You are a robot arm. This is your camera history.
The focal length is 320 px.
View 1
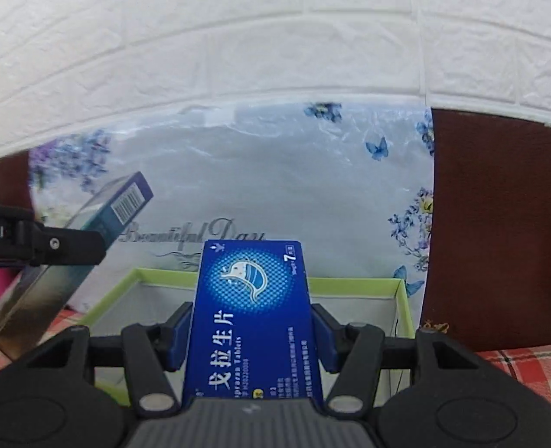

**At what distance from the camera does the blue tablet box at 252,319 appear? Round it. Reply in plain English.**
About 12 centimeters from the camera.

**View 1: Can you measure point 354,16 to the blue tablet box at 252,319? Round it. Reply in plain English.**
Approximately 26 centimeters.

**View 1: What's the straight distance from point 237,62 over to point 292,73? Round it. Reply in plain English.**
I'd say 5 centimeters.

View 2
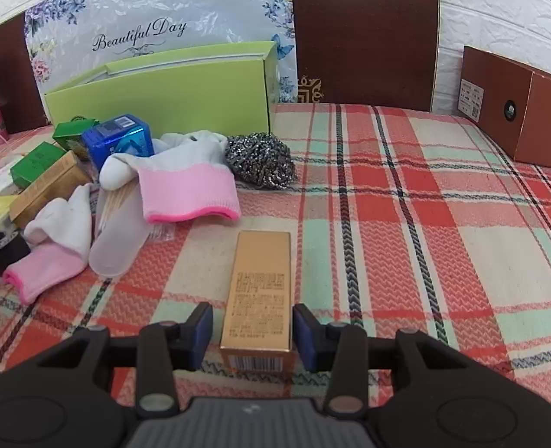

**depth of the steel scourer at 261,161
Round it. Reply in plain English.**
Approximately 26 centimeters.

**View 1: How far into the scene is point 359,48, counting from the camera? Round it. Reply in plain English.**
Close to 25 centimeters.

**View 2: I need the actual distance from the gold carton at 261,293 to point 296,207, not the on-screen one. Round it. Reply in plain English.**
12 centimeters

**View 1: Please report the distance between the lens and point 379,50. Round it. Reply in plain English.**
Depth: 25 centimeters.

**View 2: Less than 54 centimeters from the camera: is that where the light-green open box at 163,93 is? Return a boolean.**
true

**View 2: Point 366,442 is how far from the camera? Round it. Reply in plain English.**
5 centimeters from the camera.

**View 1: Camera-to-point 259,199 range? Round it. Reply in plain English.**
About 29 centimeters from the camera.

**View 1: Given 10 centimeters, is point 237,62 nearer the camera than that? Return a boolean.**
false

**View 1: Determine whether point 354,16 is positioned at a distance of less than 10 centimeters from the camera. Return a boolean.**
false

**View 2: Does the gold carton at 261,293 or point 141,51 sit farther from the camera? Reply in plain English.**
Point 141,51 is further.

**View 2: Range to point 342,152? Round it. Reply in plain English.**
Estimated at 32 centimeters.

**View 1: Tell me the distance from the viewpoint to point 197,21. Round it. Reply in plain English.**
Around 27 centimeters.

